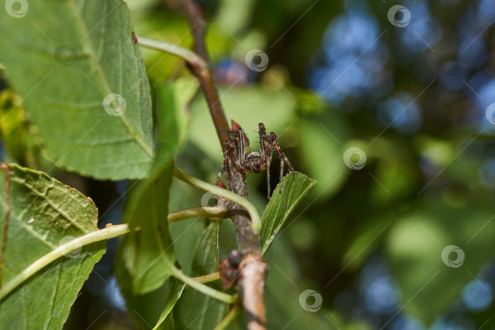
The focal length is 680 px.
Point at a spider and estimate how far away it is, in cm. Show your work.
Location: (252, 157)
Opposite edges: (223, 150), (291, 165)
Size in the image = √((291 − 223)² + (165 − 150)²) = 70 px
Physical size ≈ 1.8 cm
Depth = focal length × physical size / size in the image = 680 × 1.8 / 70 = 17.5 cm
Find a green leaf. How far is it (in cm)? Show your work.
Location: (152, 233)
Opposite edges: (145, 292), (158, 165)
Size in the image = √((158 − 145)² + (292 − 165)²) = 128 px
Physical size ≈ 2.9 cm
Depth = focal length × physical size / size in the image = 680 × 2.9 / 128 = 15.4 cm
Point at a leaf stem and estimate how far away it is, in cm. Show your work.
Location: (223, 194)
Opposite edges: (173, 168), (260, 219)
Size in the image = √((260 − 173)² + (219 − 168)²) = 101 px
Physical size ≈ 2.4 cm
Depth = focal length × physical size / size in the image = 680 × 2.4 / 101 = 16.2 cm
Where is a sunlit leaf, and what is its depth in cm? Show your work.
Location: (283, 206)
Opposite edges: (261, 252), (302, 173)
Size in the image = √((302 − 261)² + (252 − 173)²) = 89 px
Physical size ≈ 2.2 cm
Depth = focal length × physical size / size in the image = 680 × 2.2 / 89 = 16.8 cm
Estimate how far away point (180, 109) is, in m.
0.234
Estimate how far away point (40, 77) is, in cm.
17.1
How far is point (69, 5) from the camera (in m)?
0.173
